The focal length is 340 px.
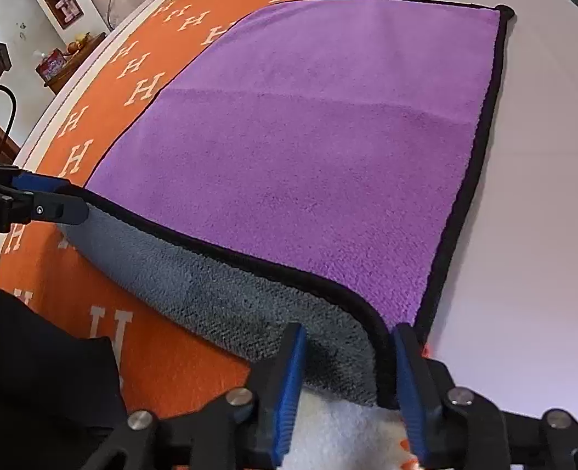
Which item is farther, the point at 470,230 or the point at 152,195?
the point at 152,195

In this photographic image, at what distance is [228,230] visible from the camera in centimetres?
18.1

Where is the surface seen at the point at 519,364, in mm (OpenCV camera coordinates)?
(93, 54, 107)

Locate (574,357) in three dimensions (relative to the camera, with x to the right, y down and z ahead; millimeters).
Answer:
(120, 53, 97)

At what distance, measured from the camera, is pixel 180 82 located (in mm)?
296

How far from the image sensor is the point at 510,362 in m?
0.109

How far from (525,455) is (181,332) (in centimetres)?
16.0

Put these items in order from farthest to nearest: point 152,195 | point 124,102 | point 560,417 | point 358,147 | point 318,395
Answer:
point 124,102 > point 152,195 > point 358,147 > point 318,395 > point 560,417

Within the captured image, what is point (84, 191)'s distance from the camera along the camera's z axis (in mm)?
213

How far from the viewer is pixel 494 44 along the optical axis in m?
0.200

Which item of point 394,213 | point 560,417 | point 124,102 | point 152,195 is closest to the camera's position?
point 560,417

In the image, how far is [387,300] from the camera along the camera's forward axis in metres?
0.134

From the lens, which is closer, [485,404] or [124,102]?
[485,404]

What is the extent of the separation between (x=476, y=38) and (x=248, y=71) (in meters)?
0.193

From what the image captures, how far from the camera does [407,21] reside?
241mm

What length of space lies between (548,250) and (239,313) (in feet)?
0.486

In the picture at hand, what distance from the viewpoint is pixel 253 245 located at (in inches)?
6.73

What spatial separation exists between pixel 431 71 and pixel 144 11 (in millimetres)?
749

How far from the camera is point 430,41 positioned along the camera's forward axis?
21.8 centimetres

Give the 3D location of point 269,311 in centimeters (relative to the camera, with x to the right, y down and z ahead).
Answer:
(-0.9, 3.2, 13.8)

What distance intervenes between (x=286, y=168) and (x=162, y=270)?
90 mm

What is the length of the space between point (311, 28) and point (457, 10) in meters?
0.142
